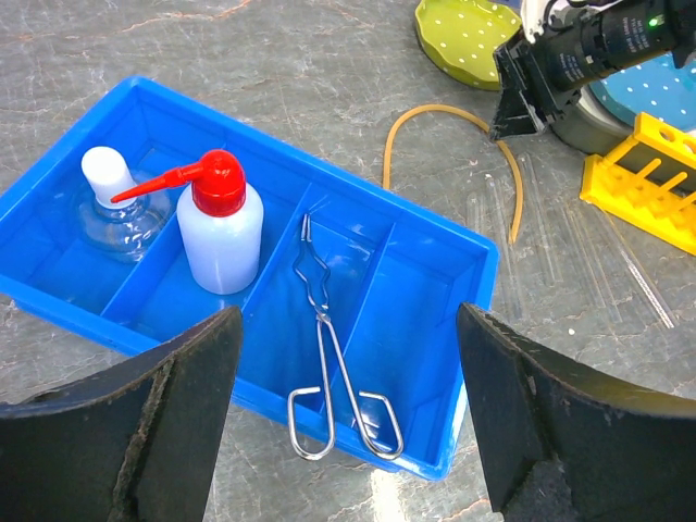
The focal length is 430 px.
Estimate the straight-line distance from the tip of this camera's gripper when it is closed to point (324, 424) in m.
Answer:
0.149

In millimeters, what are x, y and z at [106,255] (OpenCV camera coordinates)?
(-196, -6, 334)

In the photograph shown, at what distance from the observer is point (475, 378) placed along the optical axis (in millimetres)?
125

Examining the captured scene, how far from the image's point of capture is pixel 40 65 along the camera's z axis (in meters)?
0.432

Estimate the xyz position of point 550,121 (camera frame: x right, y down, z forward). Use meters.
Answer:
(0.205, -0.148, 0.441)

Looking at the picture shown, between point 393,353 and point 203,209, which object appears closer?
point 203,209

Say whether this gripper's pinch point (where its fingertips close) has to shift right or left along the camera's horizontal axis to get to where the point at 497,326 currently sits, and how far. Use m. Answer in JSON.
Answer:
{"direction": "right", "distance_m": 0.041}

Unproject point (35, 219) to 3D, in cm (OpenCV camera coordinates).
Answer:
(-23.0, -3.1, 30.5)

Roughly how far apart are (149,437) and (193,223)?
0.219 metres

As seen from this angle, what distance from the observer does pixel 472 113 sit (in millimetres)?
561

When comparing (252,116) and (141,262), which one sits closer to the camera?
(141,262)

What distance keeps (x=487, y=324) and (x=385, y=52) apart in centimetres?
54.1

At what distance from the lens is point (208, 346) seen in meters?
0.114

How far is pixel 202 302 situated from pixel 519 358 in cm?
31.8

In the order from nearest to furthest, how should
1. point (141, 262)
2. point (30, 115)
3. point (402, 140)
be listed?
point (141, 262), point (30, 115), point (402, 140)

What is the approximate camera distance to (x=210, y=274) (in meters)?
0.335

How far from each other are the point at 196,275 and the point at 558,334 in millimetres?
364

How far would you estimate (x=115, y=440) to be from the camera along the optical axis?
7.1cm

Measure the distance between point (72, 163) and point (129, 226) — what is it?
61 mm

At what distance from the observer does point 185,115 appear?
35.8 cm

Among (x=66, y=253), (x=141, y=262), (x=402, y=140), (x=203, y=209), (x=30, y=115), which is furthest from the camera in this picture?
(x=402, y=140)

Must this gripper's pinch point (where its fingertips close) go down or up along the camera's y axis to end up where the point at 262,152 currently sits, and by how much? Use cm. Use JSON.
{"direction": "up", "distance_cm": 11.2}

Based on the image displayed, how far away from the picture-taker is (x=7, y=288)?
0.261 meters

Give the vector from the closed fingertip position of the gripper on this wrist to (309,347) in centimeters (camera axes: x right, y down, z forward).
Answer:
(-3.7, 5.5, 22.3)

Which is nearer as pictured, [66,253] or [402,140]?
[66,253]

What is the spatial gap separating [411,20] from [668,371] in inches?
22.06

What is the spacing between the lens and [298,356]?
0.366 m
